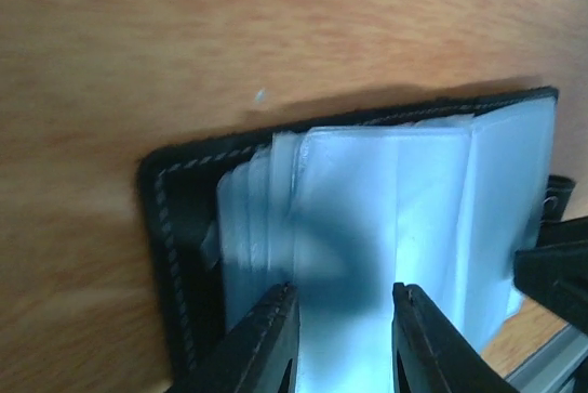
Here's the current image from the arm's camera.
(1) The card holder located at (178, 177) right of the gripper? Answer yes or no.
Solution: no
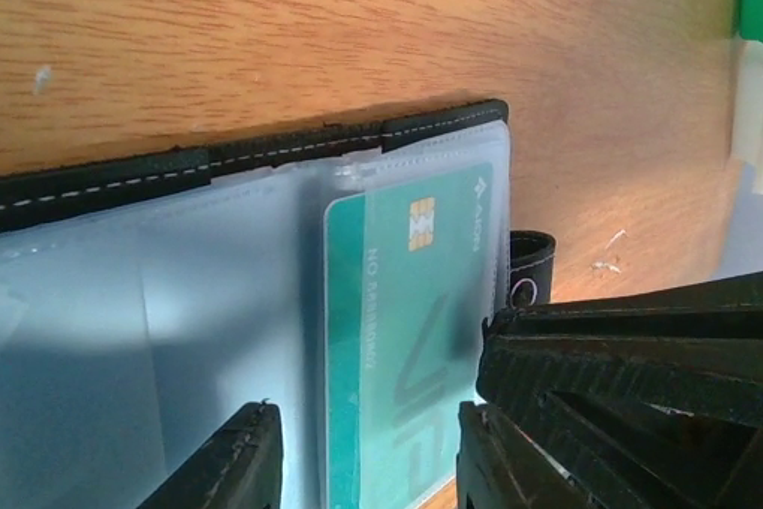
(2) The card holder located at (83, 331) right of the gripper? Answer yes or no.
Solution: no
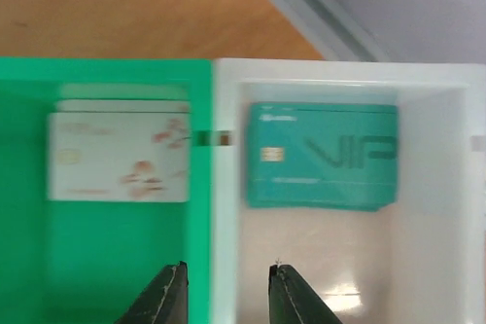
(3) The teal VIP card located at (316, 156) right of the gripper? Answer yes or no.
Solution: yes
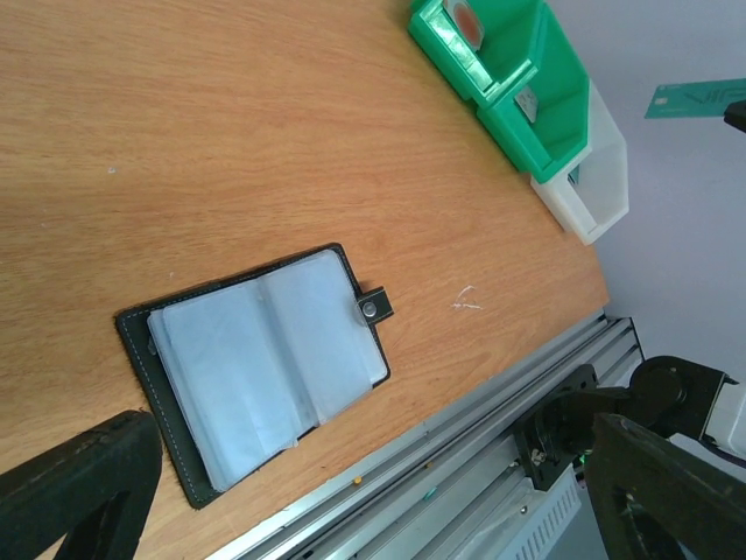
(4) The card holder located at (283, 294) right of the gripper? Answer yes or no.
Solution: no
